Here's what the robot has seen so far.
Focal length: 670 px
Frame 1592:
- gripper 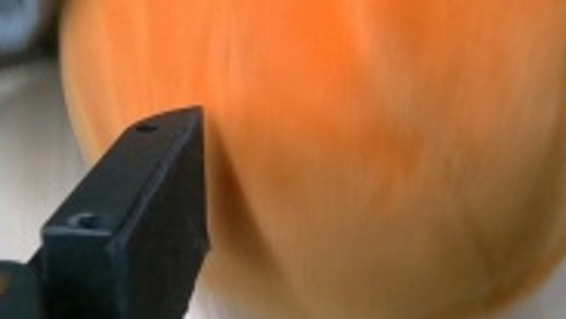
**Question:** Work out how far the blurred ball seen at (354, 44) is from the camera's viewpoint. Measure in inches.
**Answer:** 4

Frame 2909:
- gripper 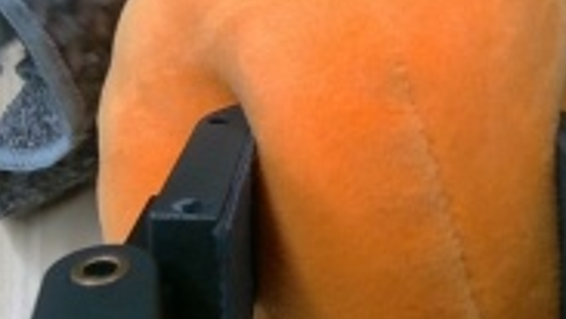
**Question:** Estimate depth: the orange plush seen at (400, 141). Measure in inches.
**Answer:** 3

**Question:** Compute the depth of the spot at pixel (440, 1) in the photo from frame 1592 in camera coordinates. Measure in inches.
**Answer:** 4

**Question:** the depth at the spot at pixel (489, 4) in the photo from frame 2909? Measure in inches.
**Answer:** 3

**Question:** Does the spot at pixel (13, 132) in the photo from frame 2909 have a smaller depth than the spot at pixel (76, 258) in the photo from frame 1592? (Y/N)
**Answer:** N

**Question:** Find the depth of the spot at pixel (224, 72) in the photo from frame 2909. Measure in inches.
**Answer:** 4

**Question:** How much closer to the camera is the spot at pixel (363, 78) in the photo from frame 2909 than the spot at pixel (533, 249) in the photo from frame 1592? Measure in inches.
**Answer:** 1

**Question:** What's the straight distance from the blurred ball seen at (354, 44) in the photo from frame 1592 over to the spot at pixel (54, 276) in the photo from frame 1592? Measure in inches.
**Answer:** 2

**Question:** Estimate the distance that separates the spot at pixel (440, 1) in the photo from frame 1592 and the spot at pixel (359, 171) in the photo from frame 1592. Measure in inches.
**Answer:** 1

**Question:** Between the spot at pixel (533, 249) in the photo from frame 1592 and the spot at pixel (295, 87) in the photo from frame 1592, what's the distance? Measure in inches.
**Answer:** 2

